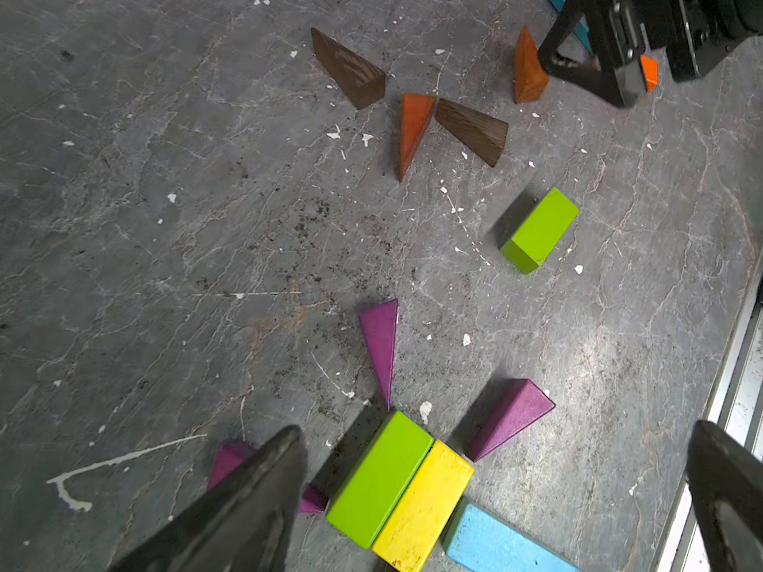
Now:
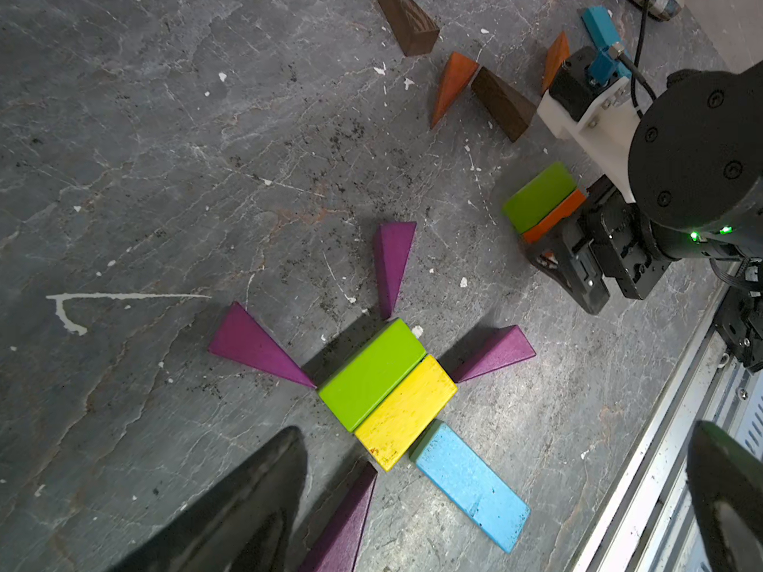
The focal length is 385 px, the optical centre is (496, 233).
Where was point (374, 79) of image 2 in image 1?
[329, 147]
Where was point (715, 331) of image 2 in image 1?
[761, 309]
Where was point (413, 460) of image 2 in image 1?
[445, 550]
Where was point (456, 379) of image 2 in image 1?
[473, 458]
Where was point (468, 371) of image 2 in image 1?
[484, 445]
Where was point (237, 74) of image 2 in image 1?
[186, 190]
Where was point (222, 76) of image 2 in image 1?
[171, 197]
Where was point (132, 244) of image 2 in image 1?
[118, 403]
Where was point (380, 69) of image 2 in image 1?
[334, 133]
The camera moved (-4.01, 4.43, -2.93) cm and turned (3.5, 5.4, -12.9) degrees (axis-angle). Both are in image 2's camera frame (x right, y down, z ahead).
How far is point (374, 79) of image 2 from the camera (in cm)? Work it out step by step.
Match in image 1: (329, 147)
Lens distortion: small, but non-square pixels can throw off triangulation
Depth ≈ 31.8 cm
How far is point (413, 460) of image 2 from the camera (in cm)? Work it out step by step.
Match in image 1: (445, 550)
Lens distortion: small, but non-square pixels can throw off triangulation
Depth ≈ 24.4 cm
